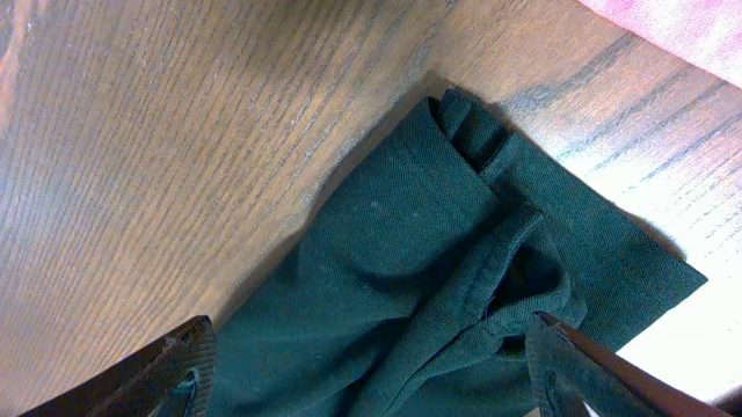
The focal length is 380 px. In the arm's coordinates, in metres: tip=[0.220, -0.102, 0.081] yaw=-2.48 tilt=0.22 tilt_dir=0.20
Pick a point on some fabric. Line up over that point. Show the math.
Fabric: at (462, 239)
Where the gripper would land: (400, 236)
Gap right in the picture ≈ 0.025 m
Gap up in the picture ≈ 0.000 m
Picture right, in the arm's axes = (cos(yaw), sin(yaw)) = (cos(-2.48), sin(-2.48)) = (-0.789, -0.614)
Picture up, in the arm's axes = (-sin(yaw), cos(yaw)) = (0.614, -0.789)
Move = gap right × picture right + gap up × picture up = 0.025 × (-0.789, -0.614) + 0.000 × (0.614, -0.789) = (-0.020, -0.015) m
Goal = tip + move = (0.220, -0.102) + (-0.020, -0.015) = (0.200, -0.117) m
Distance to move = √((-0.020)² + (-0.015)²) = 0.025 m
Lined up before moving (within 0.02 m)? 0.025 ≥ 0.02, so no
